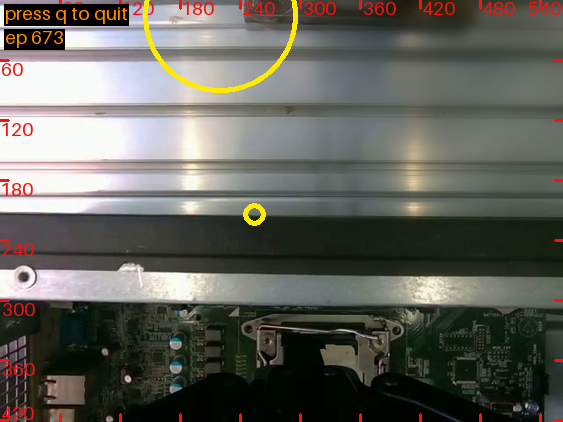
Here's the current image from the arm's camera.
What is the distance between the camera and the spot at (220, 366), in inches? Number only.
8.7
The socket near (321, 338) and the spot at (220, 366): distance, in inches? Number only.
2.6
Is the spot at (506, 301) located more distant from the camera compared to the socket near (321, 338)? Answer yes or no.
no
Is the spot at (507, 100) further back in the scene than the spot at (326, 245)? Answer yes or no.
yes
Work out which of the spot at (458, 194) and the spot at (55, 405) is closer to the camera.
spot at (55, 405)
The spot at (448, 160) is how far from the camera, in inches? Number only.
9.9
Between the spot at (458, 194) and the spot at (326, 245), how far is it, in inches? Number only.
8.5
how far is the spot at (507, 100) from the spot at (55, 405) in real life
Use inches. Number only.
14.0
